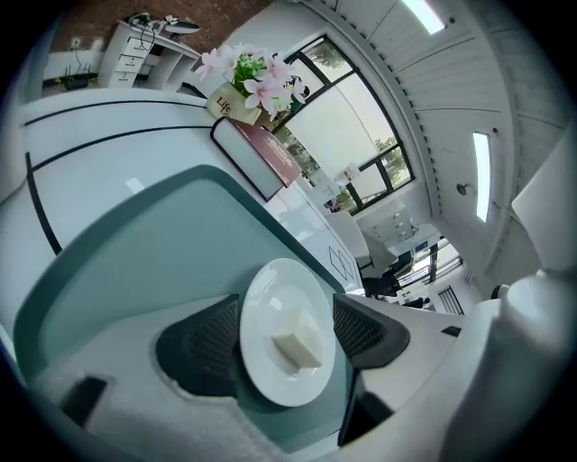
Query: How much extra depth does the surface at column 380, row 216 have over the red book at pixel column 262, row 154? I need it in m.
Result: 2.37 m.
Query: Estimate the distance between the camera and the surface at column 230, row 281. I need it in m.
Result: 0.11 m.
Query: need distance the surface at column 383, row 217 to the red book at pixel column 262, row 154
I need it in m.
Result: 3.05 m.
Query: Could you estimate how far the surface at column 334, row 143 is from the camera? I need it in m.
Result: 2.41 m.
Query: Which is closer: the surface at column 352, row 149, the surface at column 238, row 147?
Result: The surface at column 238, row 147.
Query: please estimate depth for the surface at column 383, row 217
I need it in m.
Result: 2.49 m.
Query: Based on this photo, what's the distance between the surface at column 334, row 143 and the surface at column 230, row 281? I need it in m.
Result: 3.08 m.
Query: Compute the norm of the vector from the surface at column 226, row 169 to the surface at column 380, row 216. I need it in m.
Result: 3.14 m.
